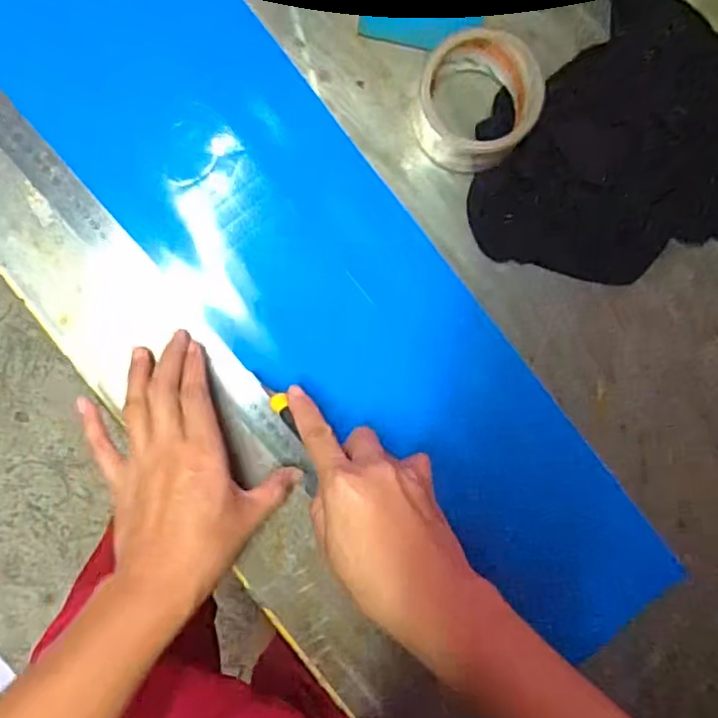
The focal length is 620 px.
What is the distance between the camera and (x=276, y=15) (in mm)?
476

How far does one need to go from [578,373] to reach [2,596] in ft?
3.767

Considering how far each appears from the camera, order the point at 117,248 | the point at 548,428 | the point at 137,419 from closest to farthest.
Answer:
the point at 137,419, the point at 117,248, the point at 548,428

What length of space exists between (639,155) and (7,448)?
1.156 meters

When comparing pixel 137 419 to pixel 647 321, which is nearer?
pixel 137 419

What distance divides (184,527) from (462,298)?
0.271 m

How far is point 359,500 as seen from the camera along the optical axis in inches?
14.84

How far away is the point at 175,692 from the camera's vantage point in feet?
1.632

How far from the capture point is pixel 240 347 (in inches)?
19.71

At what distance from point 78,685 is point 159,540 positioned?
0.091m

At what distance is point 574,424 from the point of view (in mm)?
519

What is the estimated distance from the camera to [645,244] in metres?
0.515

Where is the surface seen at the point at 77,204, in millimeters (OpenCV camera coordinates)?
(-208, -114, 460)

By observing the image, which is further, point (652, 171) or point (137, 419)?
point (652, 171)

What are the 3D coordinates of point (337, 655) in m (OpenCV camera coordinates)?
(-0.018, 0.243, 0.511)

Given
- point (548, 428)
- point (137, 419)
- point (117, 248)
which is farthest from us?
point (548, 428)

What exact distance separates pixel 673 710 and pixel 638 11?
578mm

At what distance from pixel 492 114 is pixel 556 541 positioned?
363mm

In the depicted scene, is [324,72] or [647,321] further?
[647,321]

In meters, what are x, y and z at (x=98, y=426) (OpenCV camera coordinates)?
(-0.183, 0.048, 0.438)

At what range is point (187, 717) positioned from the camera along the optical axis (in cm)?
47.8

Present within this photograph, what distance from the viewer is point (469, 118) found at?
49.9 cm

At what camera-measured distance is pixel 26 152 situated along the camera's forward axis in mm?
449
